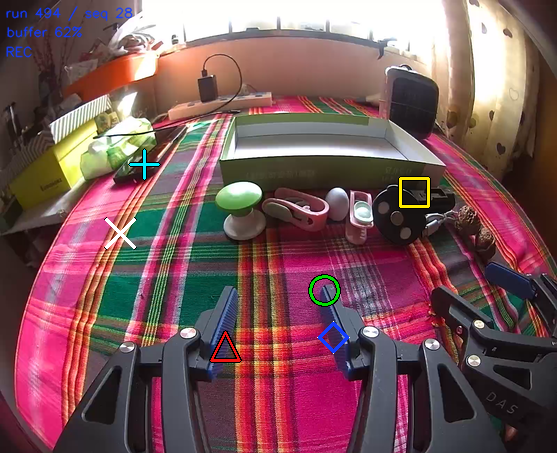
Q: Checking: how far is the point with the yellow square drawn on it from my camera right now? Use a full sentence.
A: Relative to the camera, the point with the yellow square drawn on it sits at a depth of 16.8 cm.
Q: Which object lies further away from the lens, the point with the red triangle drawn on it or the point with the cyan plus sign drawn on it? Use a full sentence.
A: Between the point with the red triangle drawn on it and the point with the cyan plus sign drawn on it, the greater distance from the camera belongs to the point with the cyan plus sign drawn on it.
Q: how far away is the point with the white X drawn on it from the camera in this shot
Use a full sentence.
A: From the viewpoint of this photo, the point with the white X drawn on it is 16.7 cm away.
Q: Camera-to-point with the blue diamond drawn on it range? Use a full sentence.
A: The photo places the point with the blue diamond drawn on it at a depth of 8.7 cm.
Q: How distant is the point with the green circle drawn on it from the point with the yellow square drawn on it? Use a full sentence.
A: As the crow flies, the point with the yellow square drawn on it to the point with the green circle drawn on it is 13.6 cm.
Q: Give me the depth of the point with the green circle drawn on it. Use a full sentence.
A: The depth of the point with the green circle drawn on it is 10.9 cm.
